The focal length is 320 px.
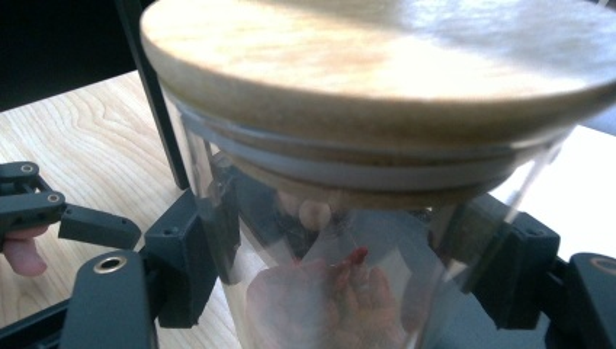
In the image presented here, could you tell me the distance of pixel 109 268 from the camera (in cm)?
6.2

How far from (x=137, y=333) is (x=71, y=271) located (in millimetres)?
209

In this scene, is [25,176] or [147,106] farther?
[147,106]

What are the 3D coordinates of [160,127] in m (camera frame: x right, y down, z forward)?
(-0.102, -0.033, 0.220)

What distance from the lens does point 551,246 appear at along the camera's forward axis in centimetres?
6.8

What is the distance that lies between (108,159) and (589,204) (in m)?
0.420

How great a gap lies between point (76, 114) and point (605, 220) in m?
0.510

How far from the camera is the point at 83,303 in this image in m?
0.052

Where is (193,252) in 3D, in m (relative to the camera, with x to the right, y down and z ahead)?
(-0.026, 0.018, 0.072)

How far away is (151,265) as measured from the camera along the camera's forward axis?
0.069 meters

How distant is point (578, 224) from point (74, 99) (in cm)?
51.9

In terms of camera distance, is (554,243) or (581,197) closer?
(554,243)

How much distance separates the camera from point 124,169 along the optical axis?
11.06 inches

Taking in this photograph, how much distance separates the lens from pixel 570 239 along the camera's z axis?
231 millimetres

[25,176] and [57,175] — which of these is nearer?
[25,176]

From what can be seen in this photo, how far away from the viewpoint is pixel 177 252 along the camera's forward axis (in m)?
0.068

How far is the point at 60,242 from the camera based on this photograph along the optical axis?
223 millimetres

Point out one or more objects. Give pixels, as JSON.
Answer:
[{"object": "round wooden lid", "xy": [378, 93]}]
